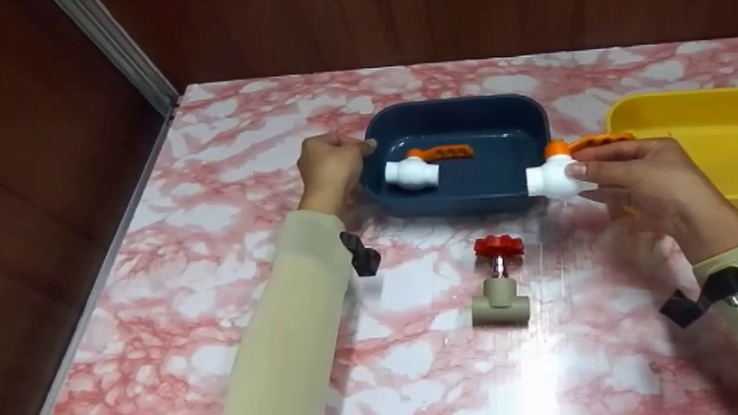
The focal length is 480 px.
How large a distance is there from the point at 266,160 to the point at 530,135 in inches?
15.84

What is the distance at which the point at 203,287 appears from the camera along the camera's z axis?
0.68 metres

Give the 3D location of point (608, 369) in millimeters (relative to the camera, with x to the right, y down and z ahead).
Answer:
(256, 173, 478)

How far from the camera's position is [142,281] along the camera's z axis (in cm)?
70.7

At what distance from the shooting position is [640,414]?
1.474 ft

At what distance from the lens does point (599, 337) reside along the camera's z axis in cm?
49.6

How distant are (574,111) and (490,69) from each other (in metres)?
0.16

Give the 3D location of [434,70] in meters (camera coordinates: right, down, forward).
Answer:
(0.108, -0.225, 0.777)

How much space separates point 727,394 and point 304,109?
2.266ft

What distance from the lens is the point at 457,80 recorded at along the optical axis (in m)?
0.75

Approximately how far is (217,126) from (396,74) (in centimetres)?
30.8

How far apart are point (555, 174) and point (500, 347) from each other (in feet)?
0.67

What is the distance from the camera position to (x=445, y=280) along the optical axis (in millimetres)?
583

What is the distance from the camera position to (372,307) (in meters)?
0.59

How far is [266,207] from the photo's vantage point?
720 millimetres

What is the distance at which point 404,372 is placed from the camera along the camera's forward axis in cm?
54.0

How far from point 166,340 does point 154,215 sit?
20.7 centimetres

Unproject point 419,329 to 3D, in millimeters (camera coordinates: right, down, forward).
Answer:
(60, 143, 562)
